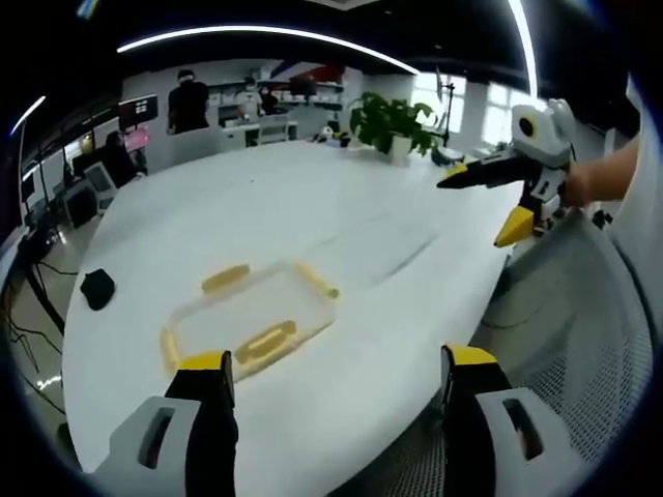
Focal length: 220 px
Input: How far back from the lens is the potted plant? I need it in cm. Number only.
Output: 71.1
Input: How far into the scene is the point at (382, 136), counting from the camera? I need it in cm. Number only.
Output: 75.6
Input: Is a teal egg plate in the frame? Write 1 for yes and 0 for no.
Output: 0
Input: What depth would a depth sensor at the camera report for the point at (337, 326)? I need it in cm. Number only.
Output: 21.5
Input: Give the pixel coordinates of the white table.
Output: (259, 207)
